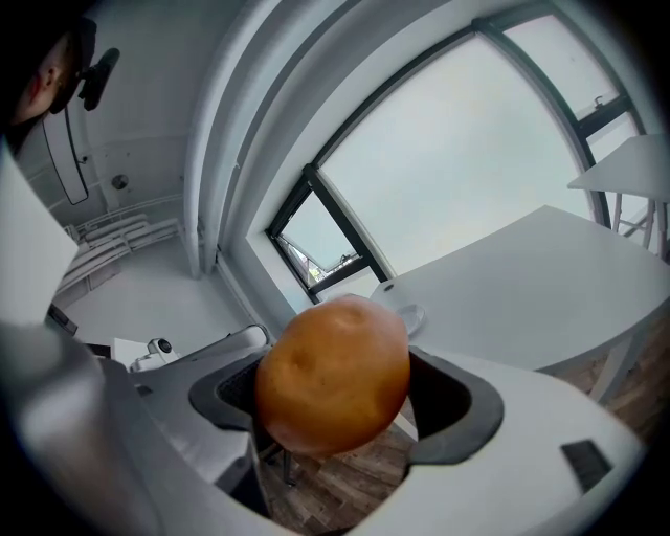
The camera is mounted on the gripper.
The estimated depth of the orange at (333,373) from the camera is 2.4 inches.
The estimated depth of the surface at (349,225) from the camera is 45.9 inches.
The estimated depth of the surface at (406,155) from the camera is 32.6 inches.
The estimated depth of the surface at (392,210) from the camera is 41.0 inches.
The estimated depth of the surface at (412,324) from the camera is 15.9 inches.
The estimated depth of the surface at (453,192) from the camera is 30.7 inches.
